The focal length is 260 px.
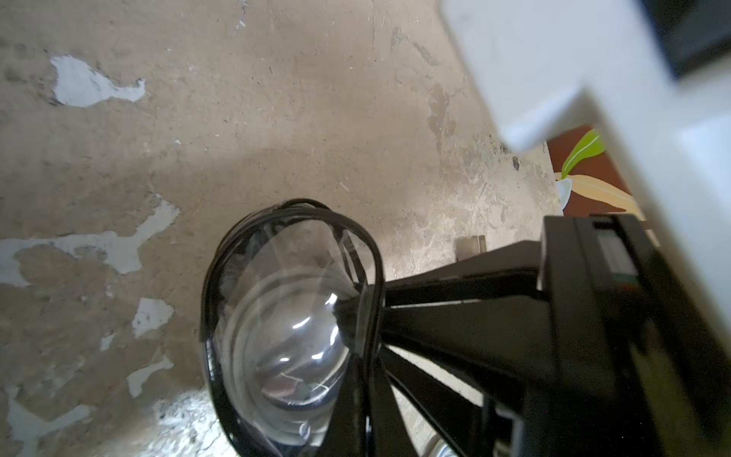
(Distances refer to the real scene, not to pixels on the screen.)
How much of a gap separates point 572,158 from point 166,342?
611mm

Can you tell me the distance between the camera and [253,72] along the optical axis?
0.509 ft

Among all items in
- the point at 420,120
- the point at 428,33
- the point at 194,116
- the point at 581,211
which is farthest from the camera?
the point at 581,211

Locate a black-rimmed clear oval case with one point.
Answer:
(284, 316)

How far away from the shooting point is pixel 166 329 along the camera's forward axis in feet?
0.377

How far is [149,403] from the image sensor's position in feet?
0.355

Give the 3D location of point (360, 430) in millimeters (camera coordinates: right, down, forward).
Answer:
(-1, 48, 64)

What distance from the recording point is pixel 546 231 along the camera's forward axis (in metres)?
0.092

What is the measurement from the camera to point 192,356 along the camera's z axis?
0.389 feet

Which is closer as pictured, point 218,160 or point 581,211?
point 218,160

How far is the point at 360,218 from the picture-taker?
0.607 ft

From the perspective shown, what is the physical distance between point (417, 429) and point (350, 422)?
0.529ft

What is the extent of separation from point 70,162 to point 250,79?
92 millimetres

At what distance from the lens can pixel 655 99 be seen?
0.108 ft

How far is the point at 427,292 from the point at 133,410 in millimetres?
129

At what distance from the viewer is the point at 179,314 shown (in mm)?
118

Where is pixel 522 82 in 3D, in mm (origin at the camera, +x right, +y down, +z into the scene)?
(24, -20, 39)

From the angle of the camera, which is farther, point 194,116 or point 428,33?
point 428,33
